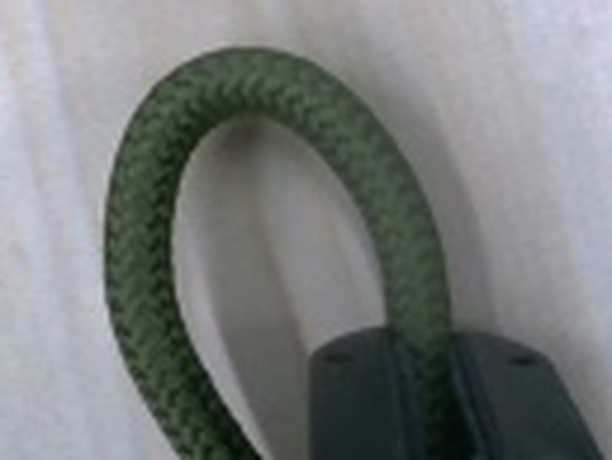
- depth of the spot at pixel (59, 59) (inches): 4.5
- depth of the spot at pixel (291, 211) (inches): 4.5
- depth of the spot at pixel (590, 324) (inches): 4.2
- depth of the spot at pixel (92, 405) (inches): 4.6
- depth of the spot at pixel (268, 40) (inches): 4.4
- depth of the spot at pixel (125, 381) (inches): 4.5
